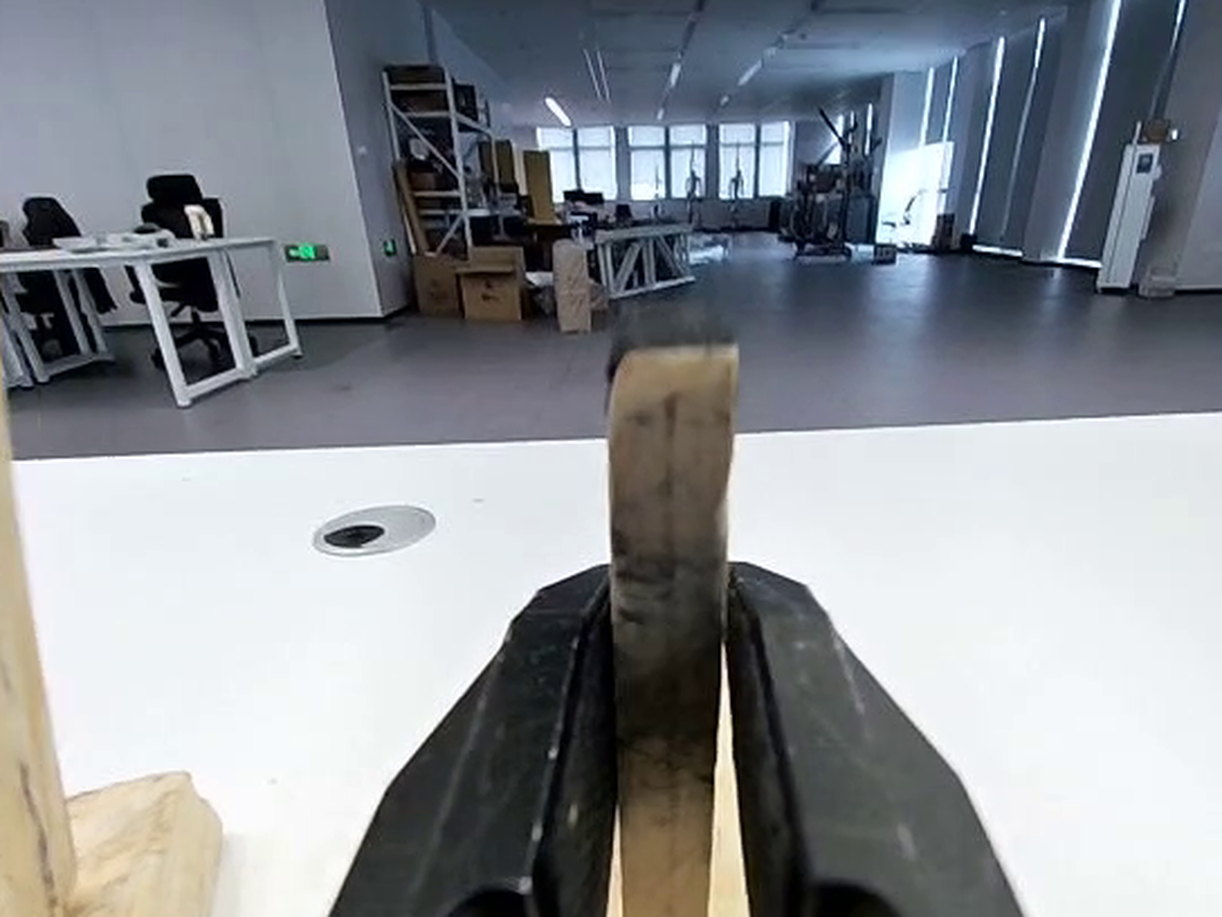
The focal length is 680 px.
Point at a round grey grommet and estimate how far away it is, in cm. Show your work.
Location: (378, 531)
Edges: (315, 537), (435, 525)
Size in the image = sqrt((435 - 315)^2 + (537 - 525)^2) = 121 px
True size ≈ 6.0 cm
Distance from the camera = focal length * true size / size in the image = 680 * 6.0 / 121 = 33.7 cm
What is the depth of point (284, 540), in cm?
35.0
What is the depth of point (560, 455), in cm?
44.9
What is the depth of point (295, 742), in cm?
22.2
